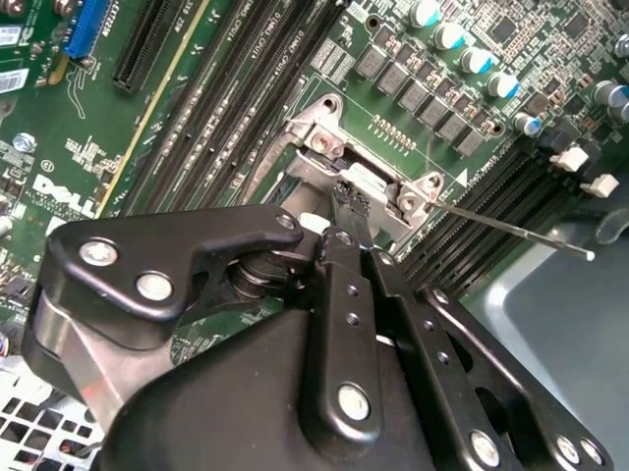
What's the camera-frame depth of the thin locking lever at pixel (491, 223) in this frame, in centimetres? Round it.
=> The thin locking lever at pixel (491, 223) has a depth from the camera of 13 centimetres.
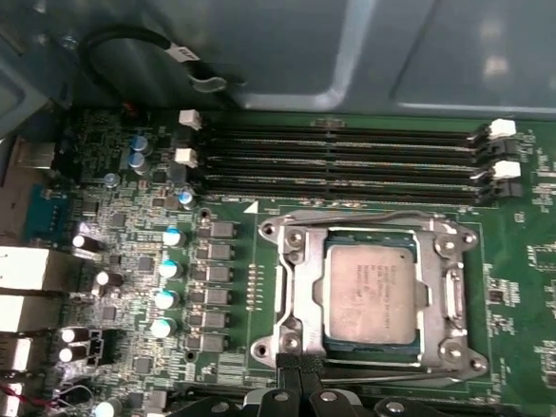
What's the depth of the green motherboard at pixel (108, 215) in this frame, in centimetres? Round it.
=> The green motherboard at pixel (108, 215) has a depth from the camera of 19 centimetres.
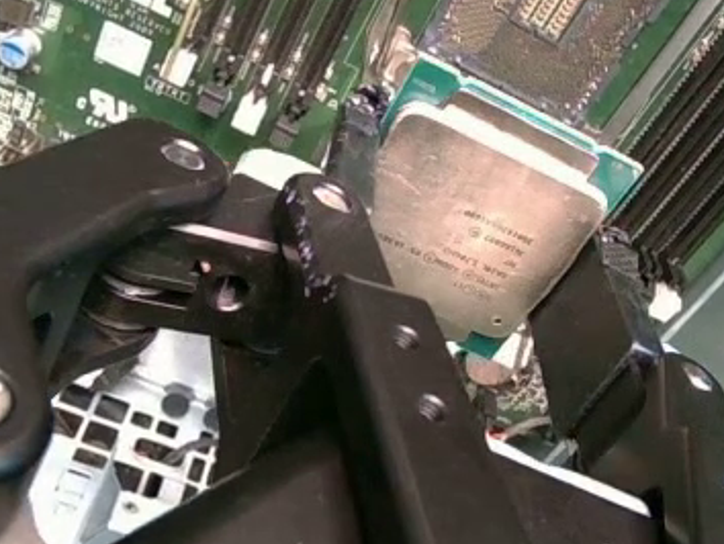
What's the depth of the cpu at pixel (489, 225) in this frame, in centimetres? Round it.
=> The cpu at pixel (489, 225) has a depth from the camera of 14 centimetres.
